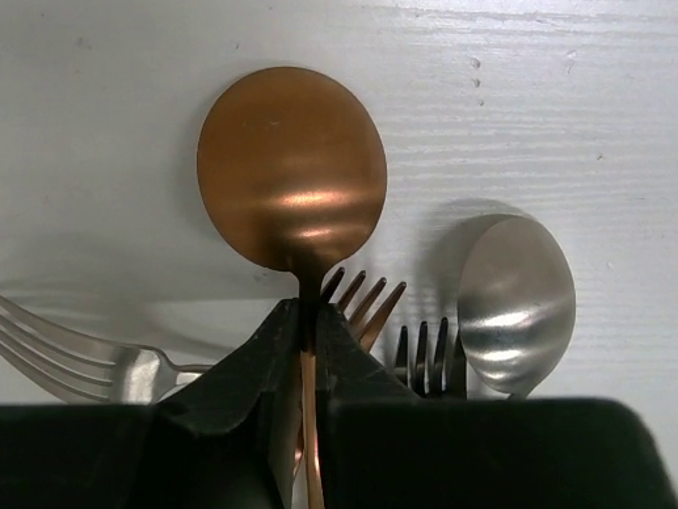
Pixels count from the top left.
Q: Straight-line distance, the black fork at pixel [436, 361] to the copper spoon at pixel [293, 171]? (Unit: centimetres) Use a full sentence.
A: The black fork at pixel [436, 361] and the copper spoon at pixel [293, 171] are 8.0 cm apart.
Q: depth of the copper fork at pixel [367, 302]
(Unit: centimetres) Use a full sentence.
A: The copper fork at pixel [367, 302] appears at a camera distance of 15.6 cm.
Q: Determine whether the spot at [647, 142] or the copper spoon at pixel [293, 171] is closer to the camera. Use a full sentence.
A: Between the spot at [647, 142] and the copper spoon at pixel [293, 171], the lens is nearest to the copper spoon at pixel [293, 171].
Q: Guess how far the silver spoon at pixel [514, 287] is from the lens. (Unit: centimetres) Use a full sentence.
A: As far as I can tell, the silver spoon at pixel [514, 287] is 14.7 cm from the camera.
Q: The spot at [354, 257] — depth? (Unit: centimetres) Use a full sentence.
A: From where the picture was taken, the spot at [354, 257] is about 15.4 cm away.
